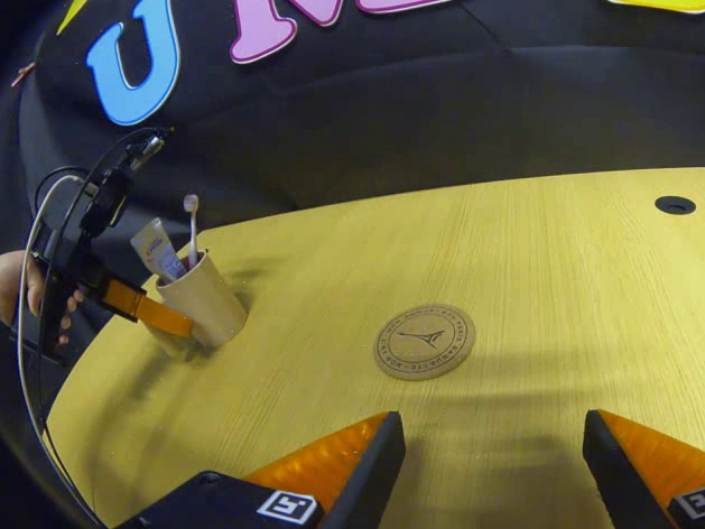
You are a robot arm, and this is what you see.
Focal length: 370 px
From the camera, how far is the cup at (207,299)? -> Roughly 39.7 centimetres
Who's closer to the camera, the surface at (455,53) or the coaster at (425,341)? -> The coaster at (425,341)
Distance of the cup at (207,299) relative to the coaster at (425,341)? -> Roughly 25.5 centimetres
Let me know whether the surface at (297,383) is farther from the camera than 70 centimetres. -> No
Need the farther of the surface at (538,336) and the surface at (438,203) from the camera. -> The surface at (438,203)
